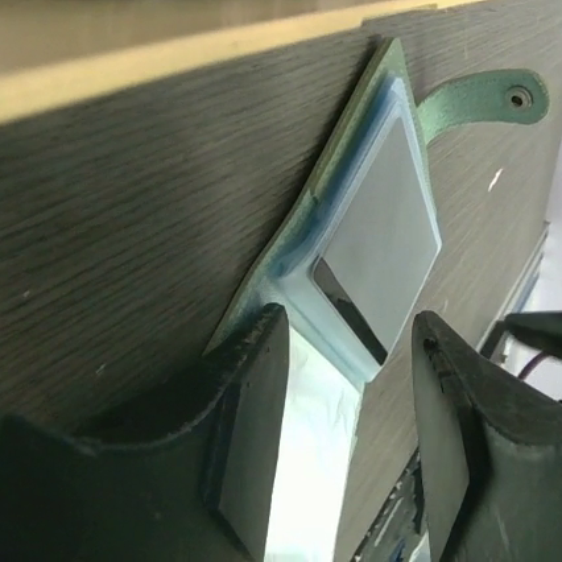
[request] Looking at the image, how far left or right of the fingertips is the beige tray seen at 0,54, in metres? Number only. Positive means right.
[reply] -0.020
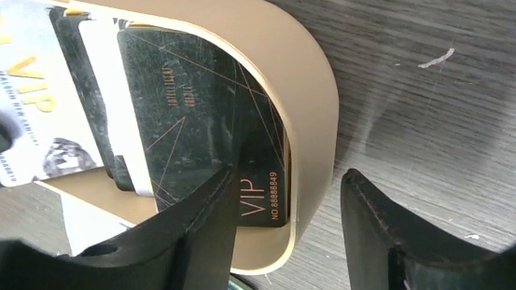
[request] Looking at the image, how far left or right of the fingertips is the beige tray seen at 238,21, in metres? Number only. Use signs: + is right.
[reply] -0.014
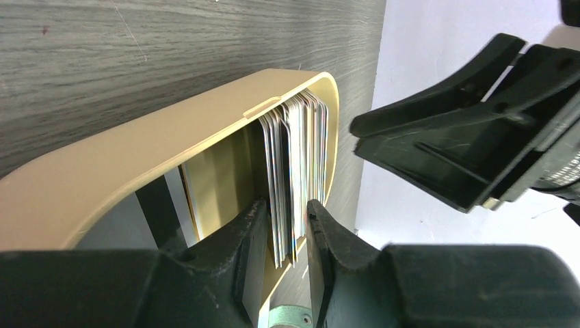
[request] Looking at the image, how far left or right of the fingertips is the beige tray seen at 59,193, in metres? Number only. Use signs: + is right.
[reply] -0.049
